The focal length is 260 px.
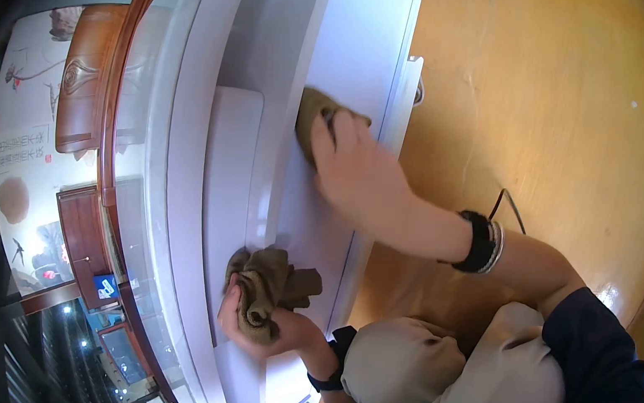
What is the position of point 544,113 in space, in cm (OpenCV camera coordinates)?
(42.3, -18.8, 33.9)

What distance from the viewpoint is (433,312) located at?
51.0 centimetres

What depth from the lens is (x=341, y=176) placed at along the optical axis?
0.723ft

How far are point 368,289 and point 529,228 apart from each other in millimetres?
423

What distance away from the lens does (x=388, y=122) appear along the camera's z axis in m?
0.350

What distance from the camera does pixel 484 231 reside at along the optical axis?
0.711 ft

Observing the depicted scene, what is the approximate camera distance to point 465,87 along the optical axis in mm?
421

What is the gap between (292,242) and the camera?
0.947 ft

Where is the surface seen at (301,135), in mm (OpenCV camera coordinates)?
(-19, -59, 224)

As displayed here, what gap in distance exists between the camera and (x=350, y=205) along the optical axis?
0.223m

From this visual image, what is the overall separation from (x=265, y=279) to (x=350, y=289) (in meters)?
0.255

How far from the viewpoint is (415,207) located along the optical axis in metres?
0.219

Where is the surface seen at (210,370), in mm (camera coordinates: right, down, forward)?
(-144, 202, 245)

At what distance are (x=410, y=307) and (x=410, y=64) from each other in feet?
1.686

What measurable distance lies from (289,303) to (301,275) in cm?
3.2

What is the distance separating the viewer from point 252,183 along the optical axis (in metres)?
0.244
